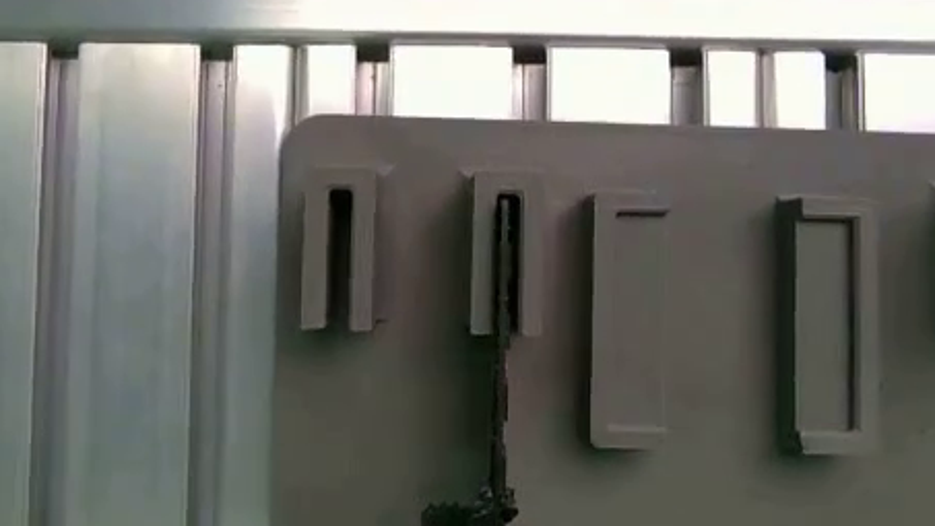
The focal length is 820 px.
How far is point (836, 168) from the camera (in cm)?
19.8
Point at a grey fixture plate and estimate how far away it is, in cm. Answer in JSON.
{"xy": [810, 463], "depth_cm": 19.4}
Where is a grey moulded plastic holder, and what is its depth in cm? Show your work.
Location: (828, 281)
Endpoints: (828, 199), (828, 454)
Size in pixels = 454 - 199 = 255 px
Actual size: about 5.8 cm
Distance from the camera = focal length * actual size / size in pixels = 820 * 5.8 / 255 = 18.7 cm
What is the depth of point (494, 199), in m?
0.17
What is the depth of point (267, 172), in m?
0.20
